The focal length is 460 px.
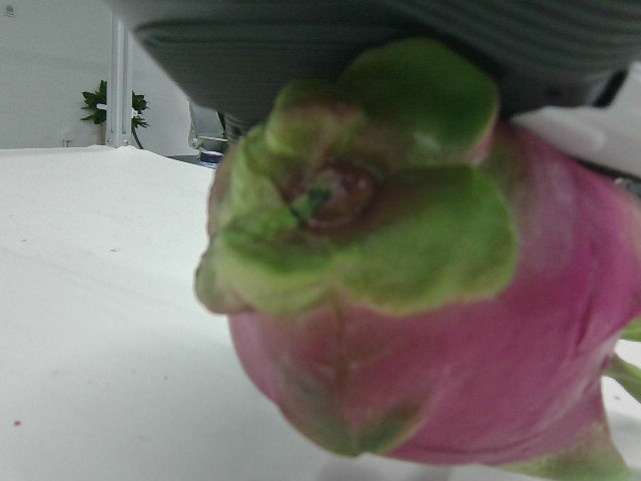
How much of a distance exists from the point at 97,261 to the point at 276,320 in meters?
0.287

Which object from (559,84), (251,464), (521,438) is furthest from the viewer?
(251,464)

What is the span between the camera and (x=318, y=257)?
74 mm

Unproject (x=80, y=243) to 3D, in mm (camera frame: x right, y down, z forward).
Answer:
(-185, 3, 354)

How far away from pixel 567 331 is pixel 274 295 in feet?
0.181

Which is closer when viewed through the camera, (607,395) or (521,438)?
(521,438)

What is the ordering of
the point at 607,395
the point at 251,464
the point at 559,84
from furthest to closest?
the point at 607,395 → the point at 251,464 → the point at 559,84

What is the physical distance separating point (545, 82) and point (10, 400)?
209 millimetres

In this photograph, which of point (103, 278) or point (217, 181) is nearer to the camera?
point (217, 181)

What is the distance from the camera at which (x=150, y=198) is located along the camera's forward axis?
0.510 m

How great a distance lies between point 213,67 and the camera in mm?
86

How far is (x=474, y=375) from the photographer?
0.277 feet

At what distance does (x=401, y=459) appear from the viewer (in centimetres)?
9.1

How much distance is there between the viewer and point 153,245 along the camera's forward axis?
1.215 ft

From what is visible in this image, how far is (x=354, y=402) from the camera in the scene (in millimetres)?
81

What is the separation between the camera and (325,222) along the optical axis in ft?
0.251

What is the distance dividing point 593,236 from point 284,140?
0.061 meters

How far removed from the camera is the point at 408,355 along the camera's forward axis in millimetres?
80

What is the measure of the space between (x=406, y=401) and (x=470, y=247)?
3.0 cm

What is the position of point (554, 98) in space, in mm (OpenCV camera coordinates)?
(39, -24, 78)

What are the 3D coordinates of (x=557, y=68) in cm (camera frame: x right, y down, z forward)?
(3.7, -2.6, 7.2)

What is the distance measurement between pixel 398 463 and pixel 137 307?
170 mm

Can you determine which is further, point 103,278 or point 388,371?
point 103,278
